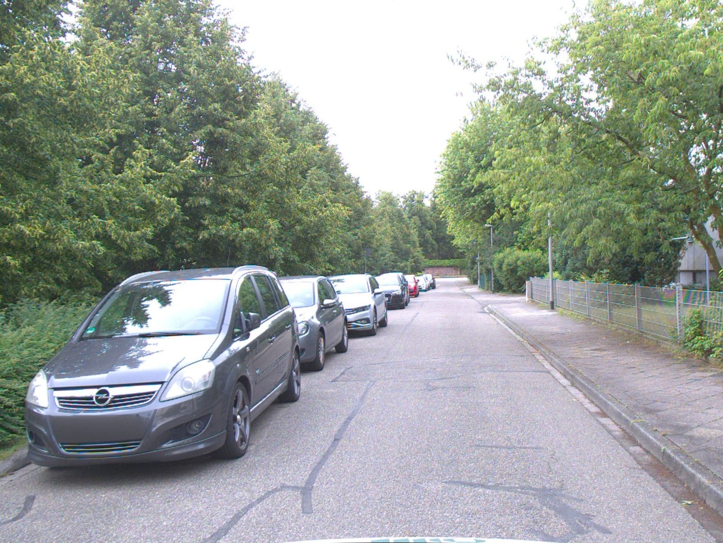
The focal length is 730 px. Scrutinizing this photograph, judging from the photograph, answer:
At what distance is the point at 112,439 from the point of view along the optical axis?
5.46 metres

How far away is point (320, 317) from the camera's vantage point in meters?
11.8

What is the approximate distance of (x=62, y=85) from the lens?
9.75 m

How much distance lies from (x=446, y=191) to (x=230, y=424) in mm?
49345

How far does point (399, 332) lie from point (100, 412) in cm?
1261

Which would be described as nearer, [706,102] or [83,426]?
[83,426]

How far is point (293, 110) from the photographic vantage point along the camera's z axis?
33.4 metres

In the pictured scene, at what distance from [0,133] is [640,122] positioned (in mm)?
10385

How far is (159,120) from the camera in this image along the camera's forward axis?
17197 millimetres

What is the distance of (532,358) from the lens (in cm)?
1242

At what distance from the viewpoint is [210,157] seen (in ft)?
61.9

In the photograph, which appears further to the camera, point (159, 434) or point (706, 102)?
point (706, 102)

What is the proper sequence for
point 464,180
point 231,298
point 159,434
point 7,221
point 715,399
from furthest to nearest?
point 464,180, point 7,221, point 715,399, point 231,298, point 159,434

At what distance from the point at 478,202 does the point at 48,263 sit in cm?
4234

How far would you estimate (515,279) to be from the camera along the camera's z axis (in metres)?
42.9

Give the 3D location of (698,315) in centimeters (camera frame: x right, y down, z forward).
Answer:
(497, 62, 1056)

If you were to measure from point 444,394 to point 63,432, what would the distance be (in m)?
4.69

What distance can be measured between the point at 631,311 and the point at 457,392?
7.14m

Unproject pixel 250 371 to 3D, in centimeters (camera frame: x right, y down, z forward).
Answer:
(-98, 84, 650)

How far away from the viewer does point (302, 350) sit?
9.50m

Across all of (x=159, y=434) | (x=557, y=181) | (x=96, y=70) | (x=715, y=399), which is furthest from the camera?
(x=557, y=181)

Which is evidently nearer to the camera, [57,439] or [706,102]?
[57,439]

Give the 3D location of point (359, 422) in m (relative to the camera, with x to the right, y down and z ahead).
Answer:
(-0.02, 1.43, 7.27)
